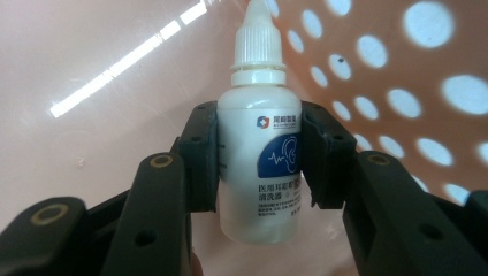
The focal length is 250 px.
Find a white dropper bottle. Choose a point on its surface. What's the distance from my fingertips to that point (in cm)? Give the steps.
Where the fingertips would meet: pixel (255, 127), depth ≈ 10.8 cm
White dropper bottle: pixel (258, 106), depth ≈ 7.4 cm
Ahead = object depth − fingertip depth = 7.4 − 10.8 = -3.4 cm
Right of the fingertips ≈ -0.1 cm
Down from the fingertips ≈ -0.5 cm
Straight-line distance = √(ahead² + right² + down²) = √((-3.4)² + (-0.1)² + (-0.5)²) = 3.4 cm
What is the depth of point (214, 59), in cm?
10.8
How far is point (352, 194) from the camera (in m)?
0.069
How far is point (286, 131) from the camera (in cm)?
7.6
